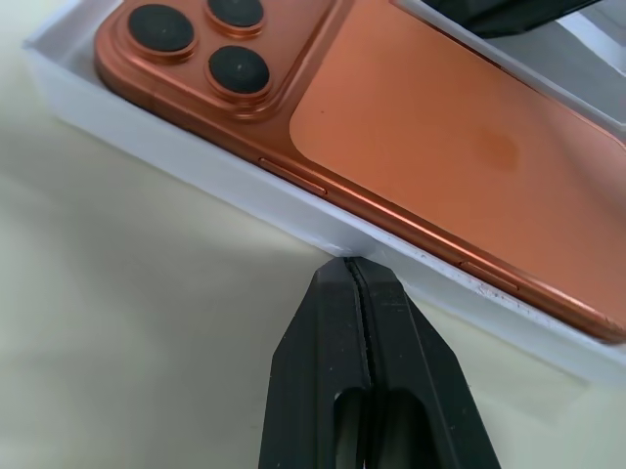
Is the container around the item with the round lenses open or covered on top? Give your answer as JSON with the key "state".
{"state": "open"}
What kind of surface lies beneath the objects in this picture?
They are on a plain, smooth, pale surface.
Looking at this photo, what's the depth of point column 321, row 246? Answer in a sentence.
I'd say 3.9 inches.
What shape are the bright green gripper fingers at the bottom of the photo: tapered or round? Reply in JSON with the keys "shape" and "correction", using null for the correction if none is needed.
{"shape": "tapered", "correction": "The gripper fingers are black, not bright green."}
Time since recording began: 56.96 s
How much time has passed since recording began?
56.96 s
